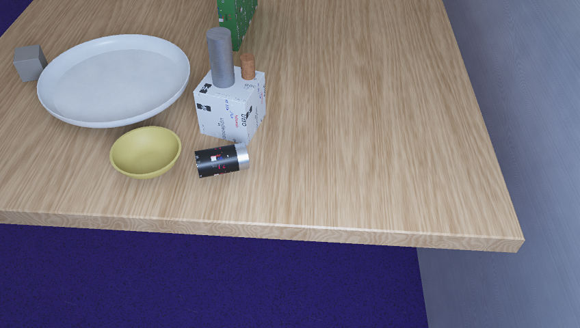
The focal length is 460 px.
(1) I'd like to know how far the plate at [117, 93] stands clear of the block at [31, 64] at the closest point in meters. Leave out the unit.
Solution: 0.009
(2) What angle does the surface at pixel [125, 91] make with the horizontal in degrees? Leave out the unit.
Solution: 0
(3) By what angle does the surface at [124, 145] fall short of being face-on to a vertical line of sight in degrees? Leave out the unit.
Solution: 61
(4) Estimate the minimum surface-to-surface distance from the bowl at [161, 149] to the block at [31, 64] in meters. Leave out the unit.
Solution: 0.212
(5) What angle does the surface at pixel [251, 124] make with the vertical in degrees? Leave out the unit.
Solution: 0
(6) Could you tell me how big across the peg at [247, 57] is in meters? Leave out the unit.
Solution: 0.018
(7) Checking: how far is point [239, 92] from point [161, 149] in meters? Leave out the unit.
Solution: 0.124
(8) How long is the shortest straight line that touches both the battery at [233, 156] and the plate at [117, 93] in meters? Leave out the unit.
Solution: 0.097
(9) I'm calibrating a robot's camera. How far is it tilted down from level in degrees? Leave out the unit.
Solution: 47
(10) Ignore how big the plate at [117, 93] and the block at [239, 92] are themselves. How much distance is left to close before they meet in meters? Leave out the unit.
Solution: 0.049
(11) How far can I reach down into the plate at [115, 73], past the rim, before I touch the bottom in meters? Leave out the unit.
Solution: 0.018
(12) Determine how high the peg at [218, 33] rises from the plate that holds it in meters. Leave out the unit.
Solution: 0.068
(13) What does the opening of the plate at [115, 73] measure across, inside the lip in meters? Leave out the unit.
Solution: 0.206
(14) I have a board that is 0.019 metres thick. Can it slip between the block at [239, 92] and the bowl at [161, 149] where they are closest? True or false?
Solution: True.
